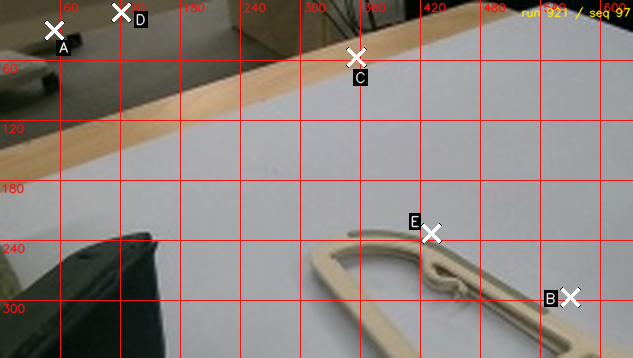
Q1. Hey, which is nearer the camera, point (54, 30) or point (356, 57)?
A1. point (356, 57)

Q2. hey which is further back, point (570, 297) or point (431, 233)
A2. point (431, 233)

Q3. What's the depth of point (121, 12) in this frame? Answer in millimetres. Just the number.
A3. 1448

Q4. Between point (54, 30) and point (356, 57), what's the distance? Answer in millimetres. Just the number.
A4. 1020

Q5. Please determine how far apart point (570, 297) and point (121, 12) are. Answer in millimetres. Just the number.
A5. 1366

